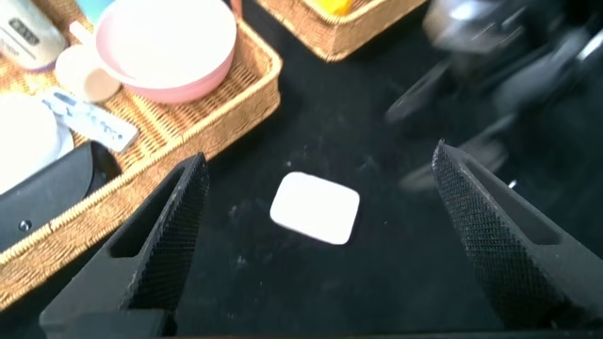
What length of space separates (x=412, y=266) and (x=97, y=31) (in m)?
0.413

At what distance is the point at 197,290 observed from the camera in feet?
0.977

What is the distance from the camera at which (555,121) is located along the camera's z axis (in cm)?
39.9

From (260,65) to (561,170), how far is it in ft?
1.275

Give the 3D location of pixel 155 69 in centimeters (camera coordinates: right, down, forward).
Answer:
(-16.5, -11.7, 35.9)

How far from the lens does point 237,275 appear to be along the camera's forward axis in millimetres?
305

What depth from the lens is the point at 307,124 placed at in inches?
15.07

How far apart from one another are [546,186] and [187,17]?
473mm

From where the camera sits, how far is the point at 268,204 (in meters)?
0.337

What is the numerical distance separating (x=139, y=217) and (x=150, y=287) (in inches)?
0.80

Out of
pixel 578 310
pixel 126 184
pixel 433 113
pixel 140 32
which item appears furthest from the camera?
pixel 433 113

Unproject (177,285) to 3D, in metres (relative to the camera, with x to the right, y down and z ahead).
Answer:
(-0.035, 0.035, 0.089)

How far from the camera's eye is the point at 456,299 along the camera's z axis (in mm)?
302

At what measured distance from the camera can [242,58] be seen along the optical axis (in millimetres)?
392

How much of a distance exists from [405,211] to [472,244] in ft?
0.835

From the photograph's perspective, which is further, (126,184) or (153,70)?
(153,70)

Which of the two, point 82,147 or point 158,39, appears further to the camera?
point 158,39

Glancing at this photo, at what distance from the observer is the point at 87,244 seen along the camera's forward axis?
1.009ft

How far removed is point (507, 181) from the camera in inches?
14.22

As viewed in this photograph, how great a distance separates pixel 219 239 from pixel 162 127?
154 mm

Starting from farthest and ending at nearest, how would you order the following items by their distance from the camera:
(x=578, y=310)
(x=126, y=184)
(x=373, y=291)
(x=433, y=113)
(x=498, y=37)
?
(x=433, y=113) → (x=373, y=291) → (x=126, y=184) → (x=498, y=37) → (x=578, y=310)

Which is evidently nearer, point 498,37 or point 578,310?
point 578,310

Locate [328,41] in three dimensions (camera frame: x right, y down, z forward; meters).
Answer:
(0.044, -0.168, 0.403)
